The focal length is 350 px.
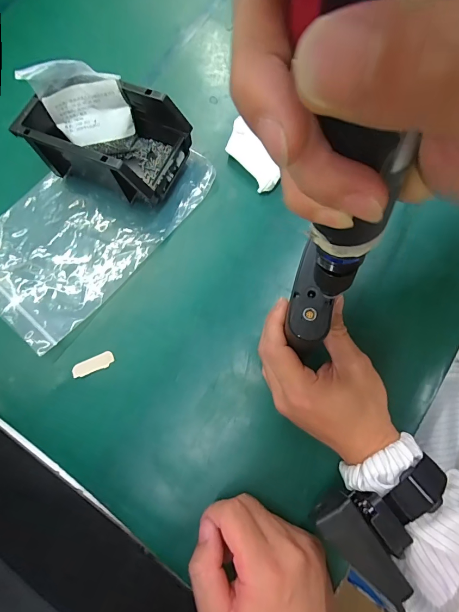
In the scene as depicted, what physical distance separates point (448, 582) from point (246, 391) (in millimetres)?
189

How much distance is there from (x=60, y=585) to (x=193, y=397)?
0.532ft

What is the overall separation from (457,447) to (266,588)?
20.9 centimetres

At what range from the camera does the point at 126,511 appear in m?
0.302

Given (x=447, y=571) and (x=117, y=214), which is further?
(x=117, y=214)

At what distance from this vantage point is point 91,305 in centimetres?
36.3

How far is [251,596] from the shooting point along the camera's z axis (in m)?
0.222

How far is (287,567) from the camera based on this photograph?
0.228m

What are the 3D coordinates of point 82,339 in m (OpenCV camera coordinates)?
(-0.148, 0.034, 0.351)

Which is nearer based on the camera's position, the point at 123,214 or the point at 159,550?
the point at 159,550

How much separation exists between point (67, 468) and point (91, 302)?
0.159 metres

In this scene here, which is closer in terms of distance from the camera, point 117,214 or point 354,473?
point 354,473

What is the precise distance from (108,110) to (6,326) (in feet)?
0.846

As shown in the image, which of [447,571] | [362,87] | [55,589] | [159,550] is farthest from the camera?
[159,550]

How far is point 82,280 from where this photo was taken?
0.373 meters

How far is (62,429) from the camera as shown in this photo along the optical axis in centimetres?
32.5

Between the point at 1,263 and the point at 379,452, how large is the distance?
1.346 ft

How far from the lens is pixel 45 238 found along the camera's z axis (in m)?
0.397

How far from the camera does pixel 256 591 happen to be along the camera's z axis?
221 millimetres

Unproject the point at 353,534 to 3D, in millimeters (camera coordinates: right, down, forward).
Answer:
(83, 152, 231)

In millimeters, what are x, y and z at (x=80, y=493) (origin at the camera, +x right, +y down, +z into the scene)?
(-134, 168, 311)

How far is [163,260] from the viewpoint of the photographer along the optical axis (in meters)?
0.375

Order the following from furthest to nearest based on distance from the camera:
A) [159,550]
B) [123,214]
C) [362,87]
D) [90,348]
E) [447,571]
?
[123,214] → [90,348] → [159,550] → [447,571] → [362,87]
